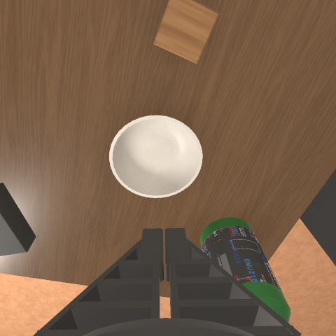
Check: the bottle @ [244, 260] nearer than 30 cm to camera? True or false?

true

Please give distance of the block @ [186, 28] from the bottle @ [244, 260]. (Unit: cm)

21 cm

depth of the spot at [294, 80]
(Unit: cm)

22 cm

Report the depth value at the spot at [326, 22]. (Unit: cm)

20 cm

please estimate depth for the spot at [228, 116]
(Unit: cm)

24 cm

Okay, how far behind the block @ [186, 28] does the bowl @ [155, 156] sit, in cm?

8 cm

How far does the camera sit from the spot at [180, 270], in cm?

9 cm

